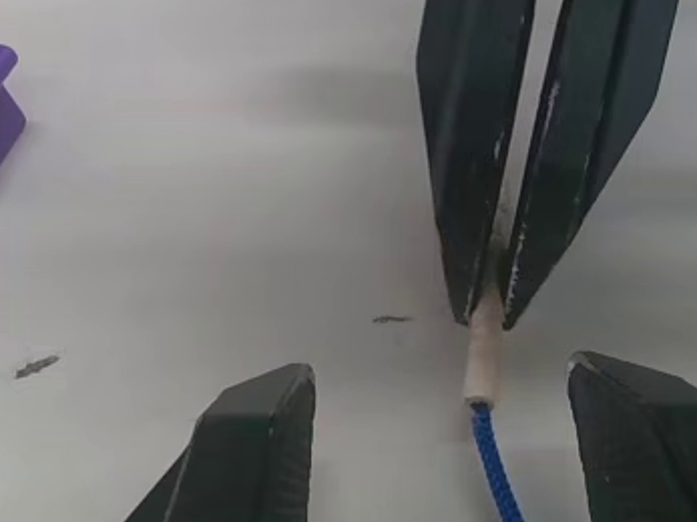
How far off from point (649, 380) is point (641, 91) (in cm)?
4.4

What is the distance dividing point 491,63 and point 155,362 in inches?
3.06

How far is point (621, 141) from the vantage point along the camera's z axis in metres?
0.109

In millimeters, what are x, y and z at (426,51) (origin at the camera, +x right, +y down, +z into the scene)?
(11, -30, 116)

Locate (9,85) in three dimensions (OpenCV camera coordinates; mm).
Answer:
(-87, -45, 208)

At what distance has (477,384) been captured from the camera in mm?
120

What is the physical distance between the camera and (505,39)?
0.110 metres

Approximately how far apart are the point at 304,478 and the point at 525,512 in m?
0.039

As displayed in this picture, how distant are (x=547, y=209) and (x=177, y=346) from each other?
0.232 feet

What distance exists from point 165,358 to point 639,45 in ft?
0.305

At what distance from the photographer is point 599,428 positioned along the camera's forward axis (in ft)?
0.290

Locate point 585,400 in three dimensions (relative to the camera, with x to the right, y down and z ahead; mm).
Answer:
(29, 17, 94)

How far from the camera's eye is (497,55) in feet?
0.361

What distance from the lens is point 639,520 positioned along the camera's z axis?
0.242 ft

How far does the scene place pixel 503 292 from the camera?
0.123 m

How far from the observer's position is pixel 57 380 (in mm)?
143

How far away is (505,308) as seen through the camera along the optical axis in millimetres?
122
